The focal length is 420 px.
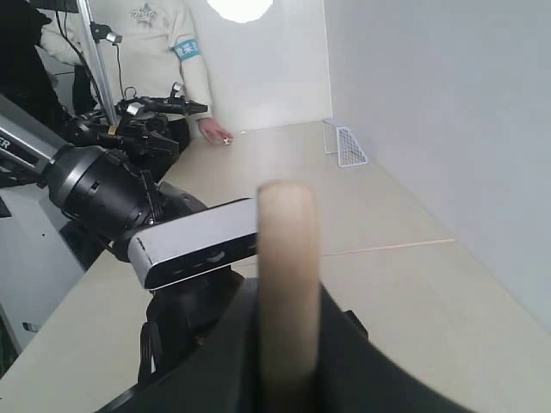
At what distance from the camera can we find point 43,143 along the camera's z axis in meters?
0.324

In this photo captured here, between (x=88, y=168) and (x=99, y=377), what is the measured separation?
0.361 m

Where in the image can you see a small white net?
(344,142)

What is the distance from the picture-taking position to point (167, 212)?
0.317 m

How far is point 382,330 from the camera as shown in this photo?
1.838 feet

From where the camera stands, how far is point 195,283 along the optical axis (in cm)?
25.0

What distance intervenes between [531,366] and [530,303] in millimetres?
101

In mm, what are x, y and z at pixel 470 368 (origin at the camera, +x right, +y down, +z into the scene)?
(221, 201, 482)

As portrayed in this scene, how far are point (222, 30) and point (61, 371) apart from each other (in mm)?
1593

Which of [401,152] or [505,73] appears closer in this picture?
[505,73]

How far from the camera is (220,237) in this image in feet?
0.776

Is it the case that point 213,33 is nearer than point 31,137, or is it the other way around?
point 31,137

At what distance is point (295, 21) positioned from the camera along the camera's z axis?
1.842 metres

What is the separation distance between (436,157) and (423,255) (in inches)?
7.78

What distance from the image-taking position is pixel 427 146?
83.9cm

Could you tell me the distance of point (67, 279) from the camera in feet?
4.501

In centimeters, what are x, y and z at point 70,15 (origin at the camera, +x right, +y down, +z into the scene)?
(-71.1, -60.8, 149.3)

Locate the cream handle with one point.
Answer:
[286,249]

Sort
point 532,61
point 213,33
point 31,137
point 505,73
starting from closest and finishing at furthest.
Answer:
point 31,137
point 532,61
point 505,73
point 213,33
